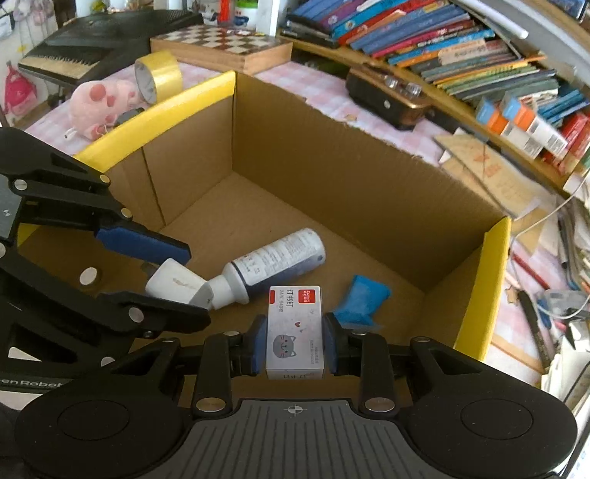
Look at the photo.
What depth does the camera see the chessboard case at (222, 49) at? I need it in centimetres.
Around 41.6 centimeters.

Check whether the distance from the camera to the pink plush toy at (99, 106) is below 13 centimeters. Return a boolean.
False

How distant is the pink plush toy at (99, 106) from the yellow tape roll at (159, 78)? I need it in centimetres.
It's about 9.0 centimeters.

Work out how far the small staple box at (295, 332) is from the camera's viewpoint. I need it in centimetres.
Estimated at 13.5 centimeters.

Which object, the yellow tape roll at (159, 78) or the surface at (412, 218), has more distance to the camera?
My answer is the yellow tape roll at (159, 78).

